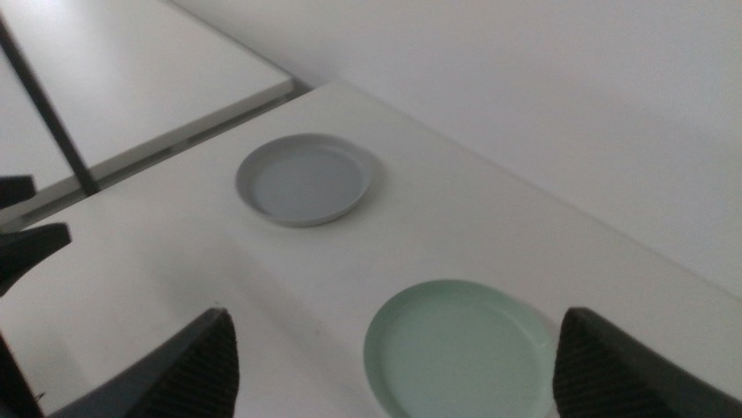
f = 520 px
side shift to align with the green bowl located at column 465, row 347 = Right by 0.087 meters
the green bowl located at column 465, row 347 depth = 0.531 meters
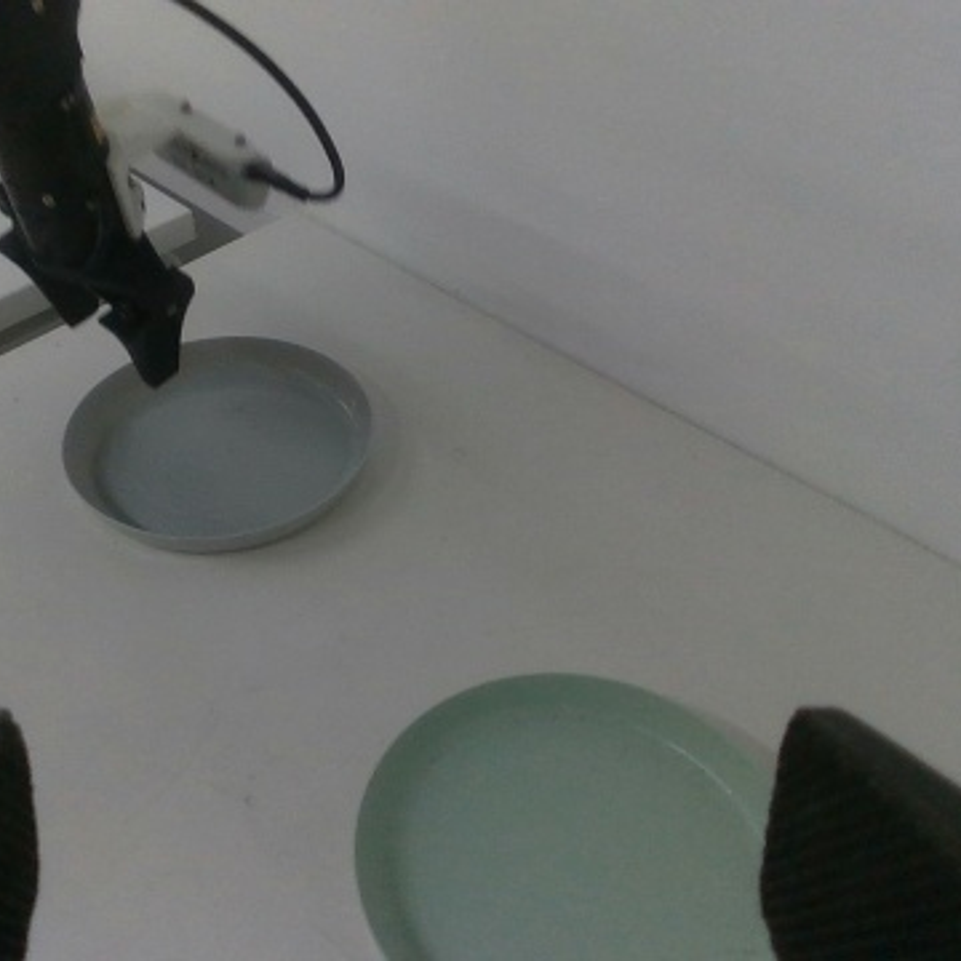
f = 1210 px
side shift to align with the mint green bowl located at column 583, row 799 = Right by 0.099 meters
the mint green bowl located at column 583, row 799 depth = 0.537 meters
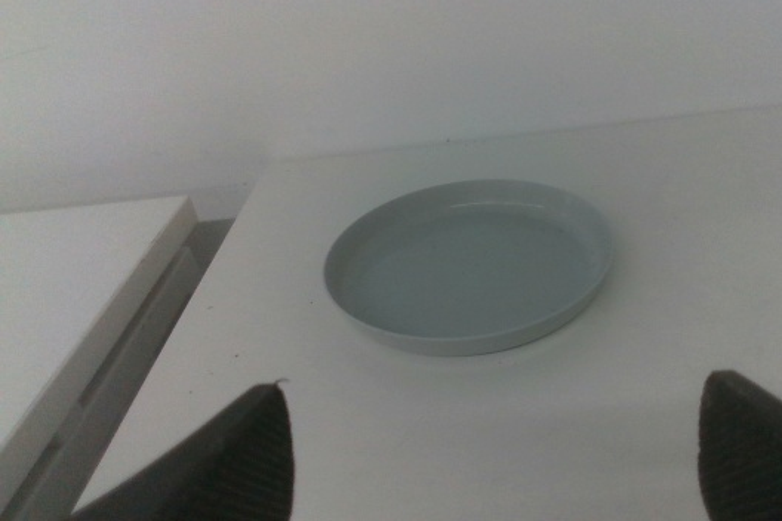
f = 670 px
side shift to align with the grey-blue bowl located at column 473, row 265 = Left by 0.004 meters
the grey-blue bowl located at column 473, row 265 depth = 0.437 meters
